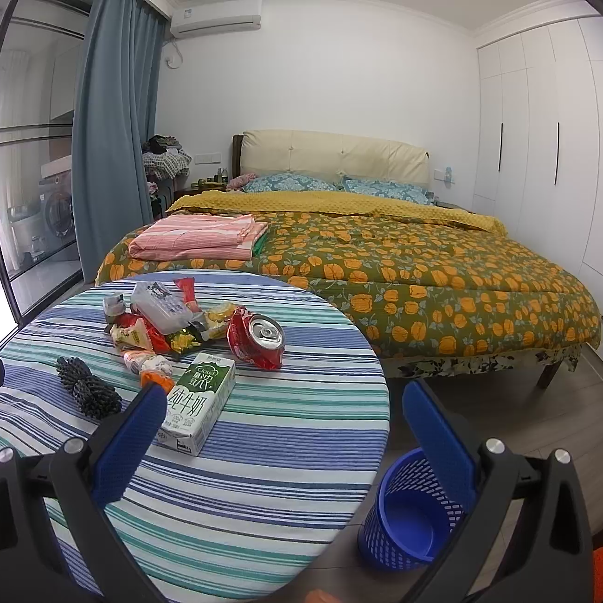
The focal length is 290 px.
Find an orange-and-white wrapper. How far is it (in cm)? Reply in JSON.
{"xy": [149, 367], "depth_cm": 32.0}
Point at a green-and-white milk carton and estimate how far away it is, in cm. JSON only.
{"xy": [199, 404], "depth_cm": 26.7}
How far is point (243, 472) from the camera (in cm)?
23.8
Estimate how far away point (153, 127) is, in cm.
213.1
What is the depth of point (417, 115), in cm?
197.6
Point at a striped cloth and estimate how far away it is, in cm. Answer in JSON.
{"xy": [283, 464], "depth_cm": 24.8}
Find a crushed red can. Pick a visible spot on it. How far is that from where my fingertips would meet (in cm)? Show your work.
Where the fingertips would meet: pixel (285, 385), depth ~ 12.9 cm
Crushed red can: pixel (258, 340), depth ~ 34.6 cm
Ahead = object depth - fingertip depth = 34.6 - 12.9 = 21.7 cm
Right of the fingertips ~ -3.2 cm
Down from the fingertips ~ 0.4 cm
Total distance = sqrt(ahead**2 + right**2 + down**2) = sqrt(21.7**2 + (-3.2)**2 + 0.4**2) = 21.9 cm
